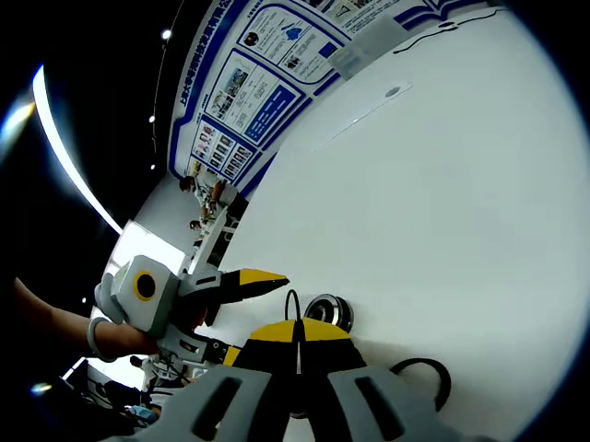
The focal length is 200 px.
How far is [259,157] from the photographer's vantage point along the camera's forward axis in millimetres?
2921

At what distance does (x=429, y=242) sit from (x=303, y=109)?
2380 millimetres

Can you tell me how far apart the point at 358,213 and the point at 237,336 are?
0.268 m

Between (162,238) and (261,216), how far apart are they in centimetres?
451.8

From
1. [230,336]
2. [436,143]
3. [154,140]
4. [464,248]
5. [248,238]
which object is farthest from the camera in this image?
[154,140]

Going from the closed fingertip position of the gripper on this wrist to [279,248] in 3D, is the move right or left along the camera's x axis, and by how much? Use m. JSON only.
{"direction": "left", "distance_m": 0.036}

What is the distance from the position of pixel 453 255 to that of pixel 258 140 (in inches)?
114.89

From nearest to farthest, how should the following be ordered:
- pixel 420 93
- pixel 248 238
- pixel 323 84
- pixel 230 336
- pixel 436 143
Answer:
1. pixel 436 143
2. pixel 420 93
3. pixel 230 336
4. pixel 248 238
5. pixel 323 84

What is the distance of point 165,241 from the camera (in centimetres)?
382.4

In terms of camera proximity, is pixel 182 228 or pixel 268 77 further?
pixel 182 228

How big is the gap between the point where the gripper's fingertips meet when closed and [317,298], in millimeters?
35

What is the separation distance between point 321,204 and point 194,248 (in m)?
4.460

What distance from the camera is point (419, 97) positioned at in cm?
21.0

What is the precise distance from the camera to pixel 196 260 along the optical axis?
1972 millimetres

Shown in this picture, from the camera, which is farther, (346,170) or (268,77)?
(268,77)

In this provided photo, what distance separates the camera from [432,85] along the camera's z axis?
0.630ft

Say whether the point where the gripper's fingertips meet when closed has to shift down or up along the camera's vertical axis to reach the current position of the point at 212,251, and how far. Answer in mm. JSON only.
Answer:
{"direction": "down", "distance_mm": 216}

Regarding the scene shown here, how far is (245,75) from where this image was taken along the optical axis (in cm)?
171.0

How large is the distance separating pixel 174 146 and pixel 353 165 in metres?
4.125

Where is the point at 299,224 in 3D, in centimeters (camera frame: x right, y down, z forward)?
(0.1, -0.6, 31.4)

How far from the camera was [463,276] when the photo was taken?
0.086 m

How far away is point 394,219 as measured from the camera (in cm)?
16.1

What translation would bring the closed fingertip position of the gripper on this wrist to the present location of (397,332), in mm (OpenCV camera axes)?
(62, 8, -21)

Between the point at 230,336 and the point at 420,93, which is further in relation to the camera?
the point at 230,336

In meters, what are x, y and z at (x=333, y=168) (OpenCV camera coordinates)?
(0.059, -0.101, 0.320)

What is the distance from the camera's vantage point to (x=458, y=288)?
0.280 ft

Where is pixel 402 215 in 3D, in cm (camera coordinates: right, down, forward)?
(9.1, -1.0, 15.4)
